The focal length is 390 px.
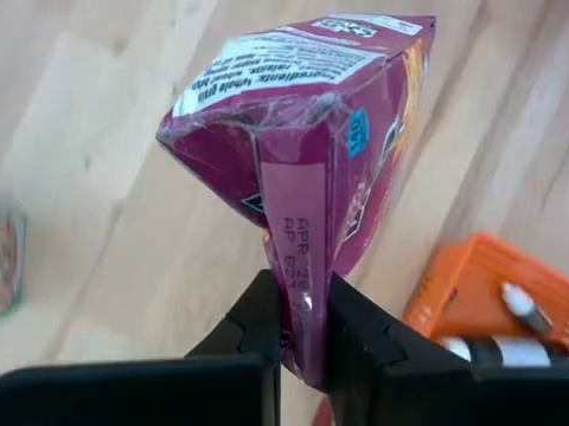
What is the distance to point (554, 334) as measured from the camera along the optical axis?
321 mm

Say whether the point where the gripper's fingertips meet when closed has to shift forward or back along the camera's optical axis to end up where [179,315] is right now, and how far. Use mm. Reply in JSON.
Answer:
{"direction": "forward", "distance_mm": 180}

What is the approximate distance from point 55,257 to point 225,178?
0.863 ft

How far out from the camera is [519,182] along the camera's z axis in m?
0.325

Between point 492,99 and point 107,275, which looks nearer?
point 107,275

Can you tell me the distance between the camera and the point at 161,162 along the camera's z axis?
0.930 feet

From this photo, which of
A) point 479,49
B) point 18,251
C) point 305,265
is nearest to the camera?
point 305,265

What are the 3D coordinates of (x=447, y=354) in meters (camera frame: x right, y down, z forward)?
(0.026, 0.023, 0.063)

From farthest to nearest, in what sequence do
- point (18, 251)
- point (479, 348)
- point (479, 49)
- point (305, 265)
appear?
1. point (479, 49)
2. point (479, 348)
3. point (18, 251)
4. point (305, 265)

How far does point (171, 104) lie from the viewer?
0.283m

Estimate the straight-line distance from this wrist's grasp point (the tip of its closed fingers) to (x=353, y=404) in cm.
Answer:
4.3

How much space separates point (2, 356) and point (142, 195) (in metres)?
0.160

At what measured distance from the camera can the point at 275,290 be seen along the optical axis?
89 millimetres

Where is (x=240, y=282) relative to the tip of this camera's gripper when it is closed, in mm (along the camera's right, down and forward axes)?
(-38, 33, 185)

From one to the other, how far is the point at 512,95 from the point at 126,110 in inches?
12.07

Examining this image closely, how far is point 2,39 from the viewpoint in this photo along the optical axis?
265mm

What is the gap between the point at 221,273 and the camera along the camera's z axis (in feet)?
0.960

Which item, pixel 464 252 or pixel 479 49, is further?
pixel 479 49

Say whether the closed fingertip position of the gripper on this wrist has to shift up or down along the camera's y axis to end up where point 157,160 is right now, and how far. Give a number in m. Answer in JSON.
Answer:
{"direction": "up", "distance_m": 0.060}

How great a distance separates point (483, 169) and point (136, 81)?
0.281 meters

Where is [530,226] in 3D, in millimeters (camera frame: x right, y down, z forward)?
(203, 11, 328)

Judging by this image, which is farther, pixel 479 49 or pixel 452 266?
pixel 479 49

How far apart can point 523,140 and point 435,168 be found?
0.079 m

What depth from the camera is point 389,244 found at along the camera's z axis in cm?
31.1

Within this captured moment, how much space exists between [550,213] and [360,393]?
0.337 m

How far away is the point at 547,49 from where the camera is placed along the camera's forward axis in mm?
324

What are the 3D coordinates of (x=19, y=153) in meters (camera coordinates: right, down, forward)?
(-0.194, -0.044, 0.269)
